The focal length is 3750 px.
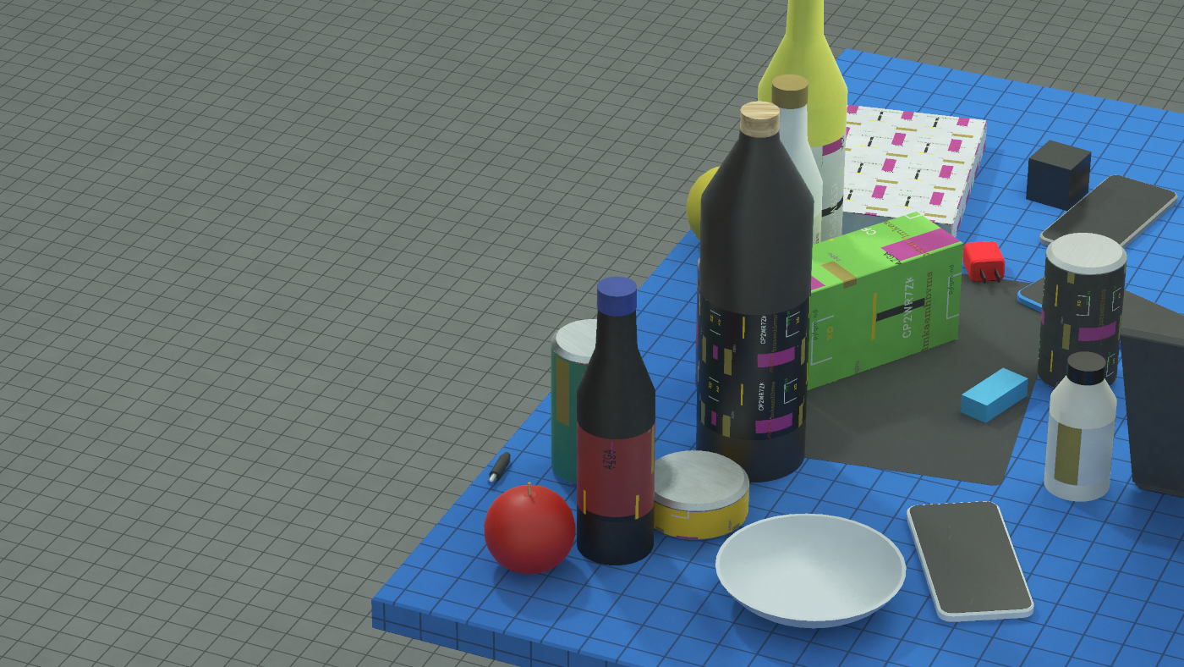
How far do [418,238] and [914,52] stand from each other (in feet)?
2.726

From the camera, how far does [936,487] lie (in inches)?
117.67

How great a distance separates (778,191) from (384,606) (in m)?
0.437

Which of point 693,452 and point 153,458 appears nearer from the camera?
point 693,452

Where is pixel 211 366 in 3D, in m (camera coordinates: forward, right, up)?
(4.364, -0.443, -0.039)

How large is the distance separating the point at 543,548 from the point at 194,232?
187.3cm

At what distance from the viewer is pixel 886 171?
338.9 cm

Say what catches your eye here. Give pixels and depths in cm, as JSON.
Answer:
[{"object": "phone", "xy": [969, 562], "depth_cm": 288.4}]

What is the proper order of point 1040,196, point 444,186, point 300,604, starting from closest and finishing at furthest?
point 1040,196, point 300,604, point 444,186

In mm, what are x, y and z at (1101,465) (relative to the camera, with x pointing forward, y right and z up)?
(2961, 402, -104)

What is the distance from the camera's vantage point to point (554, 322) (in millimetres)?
4453

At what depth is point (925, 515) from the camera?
293.9 cm

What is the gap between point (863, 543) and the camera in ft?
9.468

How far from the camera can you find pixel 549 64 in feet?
16.536

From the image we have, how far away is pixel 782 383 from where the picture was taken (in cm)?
295.4

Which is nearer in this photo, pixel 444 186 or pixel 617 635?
pixel 617 635

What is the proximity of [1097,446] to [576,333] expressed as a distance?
1.375 ft

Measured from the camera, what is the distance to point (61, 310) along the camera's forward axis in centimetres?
447.5
